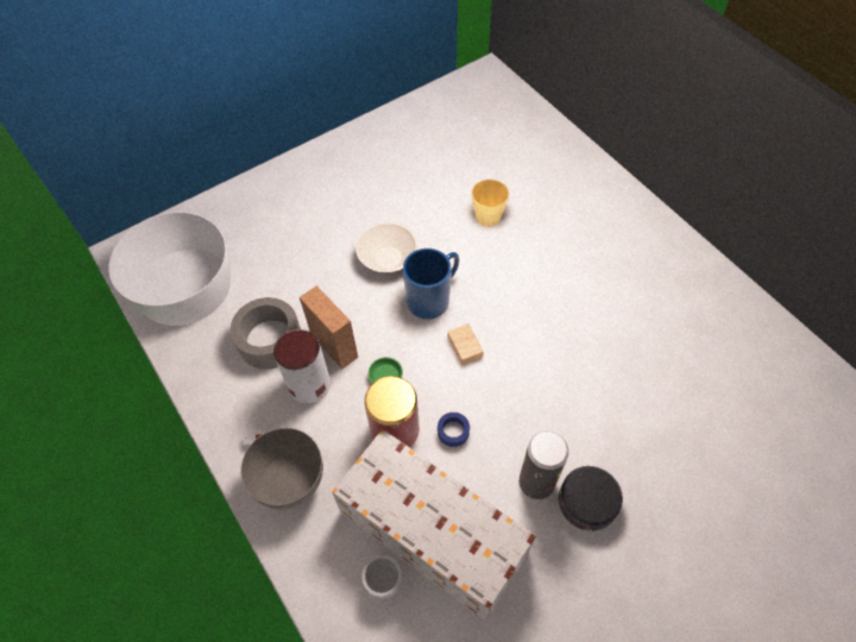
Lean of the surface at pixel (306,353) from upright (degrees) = 89
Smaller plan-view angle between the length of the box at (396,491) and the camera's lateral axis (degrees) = 36
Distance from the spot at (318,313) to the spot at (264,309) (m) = 0.14
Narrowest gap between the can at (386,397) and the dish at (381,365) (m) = 0.03
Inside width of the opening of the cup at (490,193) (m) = 0.06
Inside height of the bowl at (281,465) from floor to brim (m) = 0.05
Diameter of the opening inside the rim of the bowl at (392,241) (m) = 0.10
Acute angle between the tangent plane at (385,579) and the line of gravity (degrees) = 90
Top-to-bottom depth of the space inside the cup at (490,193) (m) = 0.06
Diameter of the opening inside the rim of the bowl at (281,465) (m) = 0.11
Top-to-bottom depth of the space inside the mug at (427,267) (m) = 0.09
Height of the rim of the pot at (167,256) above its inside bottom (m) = 0.08
